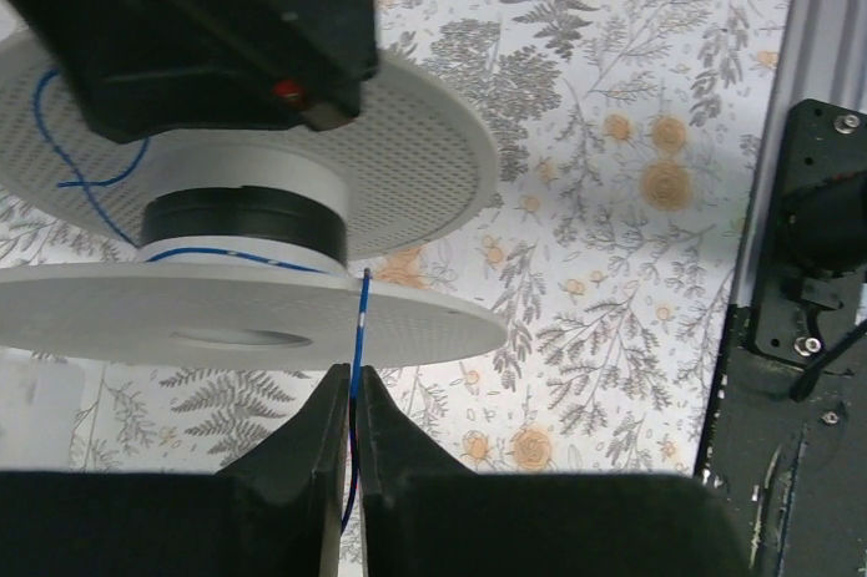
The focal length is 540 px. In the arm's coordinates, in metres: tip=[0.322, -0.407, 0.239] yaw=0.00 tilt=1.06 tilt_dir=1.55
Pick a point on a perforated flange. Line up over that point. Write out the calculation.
Perforated flange: pixel (411, 156)
Going straight down, the gripper lands at: (343, 392)
Gap right in the image ≈ 0.021 m
Gap up in the image ≈ 0.075 m
Image right, in the arm's axes = (cos(yaw), sin(yaw)) = (cos(0.00), sin(0.00)) = (1.000, 0.000)
Image up, in the arm's axes = (-sin(yaw), cos(yaw)) = (0.000, 1.000)
Move = gap right × image right + gap up × image up = 0.021 × (1.000, 0.000) + 0.075 × (0.000, 1.000) = (0.021, 0.075) m
Goal = tip + move = (0.322, -0.407) + (0.021, 0.075) = (0.343, -0.332) m
Length of the move = √(0.021² + 0.075²) = 0.078 m
Lined up before the move (within 0.02 m)? 0.078 ≥ 0.02, so no
